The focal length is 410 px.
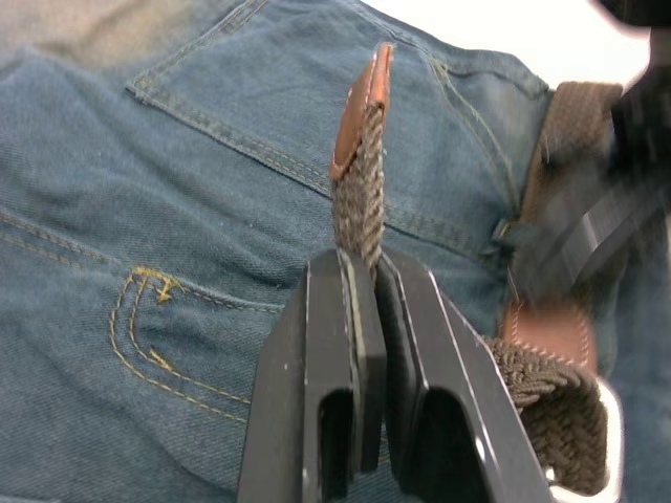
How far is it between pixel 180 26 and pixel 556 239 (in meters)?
0.23

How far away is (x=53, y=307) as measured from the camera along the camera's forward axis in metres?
0.14

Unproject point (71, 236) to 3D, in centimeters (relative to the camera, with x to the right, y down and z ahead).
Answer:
(-9.9, -0.5, 15.4)

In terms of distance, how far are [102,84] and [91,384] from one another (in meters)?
0.14

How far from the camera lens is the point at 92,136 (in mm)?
179

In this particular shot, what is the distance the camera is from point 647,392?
0.498 ft

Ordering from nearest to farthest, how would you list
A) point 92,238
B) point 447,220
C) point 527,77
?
point 92,238, point 447,220, point 527,77

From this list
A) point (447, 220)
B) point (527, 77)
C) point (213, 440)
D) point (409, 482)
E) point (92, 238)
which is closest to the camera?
point (409, 482)

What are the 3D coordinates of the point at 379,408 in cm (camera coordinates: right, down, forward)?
(0.7, 2.5, 6.4)

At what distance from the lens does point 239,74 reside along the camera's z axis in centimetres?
22.7

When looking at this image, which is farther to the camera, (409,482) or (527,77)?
(527,77)

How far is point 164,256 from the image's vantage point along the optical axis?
15.8 cm

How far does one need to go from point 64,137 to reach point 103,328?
0.290 feet

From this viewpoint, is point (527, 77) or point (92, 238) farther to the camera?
point (527, 77)

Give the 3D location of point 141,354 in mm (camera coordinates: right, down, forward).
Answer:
(-63, 35, 134)

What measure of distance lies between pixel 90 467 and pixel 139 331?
42 mm

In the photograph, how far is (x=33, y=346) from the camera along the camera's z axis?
0.428 ft

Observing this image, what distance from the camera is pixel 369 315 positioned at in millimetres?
67

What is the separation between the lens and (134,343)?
13.6 centimetres

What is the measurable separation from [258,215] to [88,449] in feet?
0.34

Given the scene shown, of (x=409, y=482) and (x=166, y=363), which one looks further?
(x=166, y=363)

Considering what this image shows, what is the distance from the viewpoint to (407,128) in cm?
23.2
